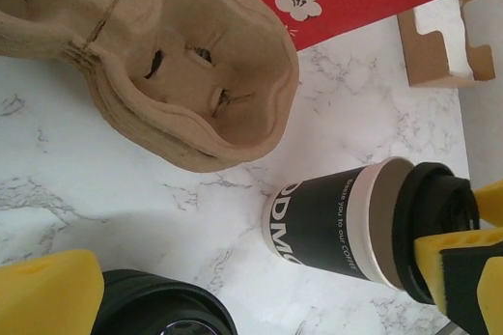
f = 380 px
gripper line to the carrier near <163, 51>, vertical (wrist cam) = 1.5 cm up
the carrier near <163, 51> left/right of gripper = Left
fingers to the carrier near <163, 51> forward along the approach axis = 15.9 cm
